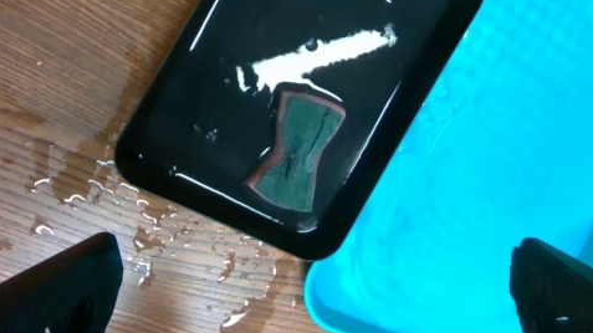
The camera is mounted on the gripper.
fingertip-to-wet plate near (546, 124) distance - 38.4 cm
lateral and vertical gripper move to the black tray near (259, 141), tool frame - left 4.7 cm and down 9.3 cm
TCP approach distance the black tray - 21.4 cm
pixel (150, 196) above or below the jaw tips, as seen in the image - above
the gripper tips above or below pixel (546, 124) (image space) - below
